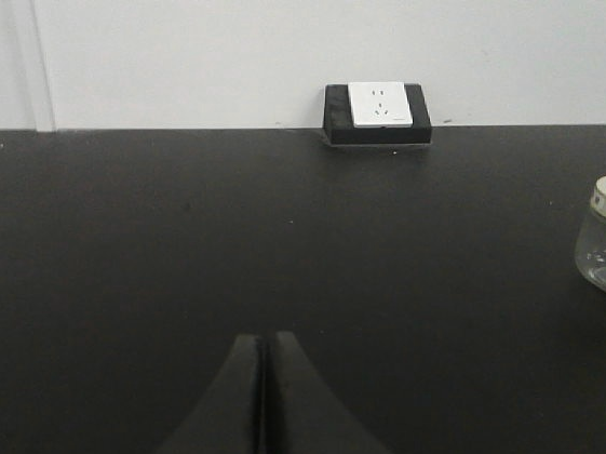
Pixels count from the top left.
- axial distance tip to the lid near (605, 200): 284 millimeters.
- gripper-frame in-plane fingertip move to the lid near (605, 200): Right by 263 millimeters, then down by 54 millimeters.
